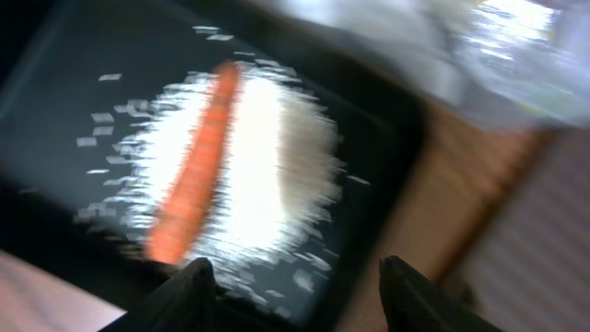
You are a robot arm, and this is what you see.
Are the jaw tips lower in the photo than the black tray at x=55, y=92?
yes
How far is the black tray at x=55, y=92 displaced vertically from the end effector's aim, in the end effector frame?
1.2 inches up
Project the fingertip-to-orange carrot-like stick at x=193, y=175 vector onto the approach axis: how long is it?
3.5 inches
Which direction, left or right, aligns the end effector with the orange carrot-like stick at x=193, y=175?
left
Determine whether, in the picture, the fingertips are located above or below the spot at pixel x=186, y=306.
above
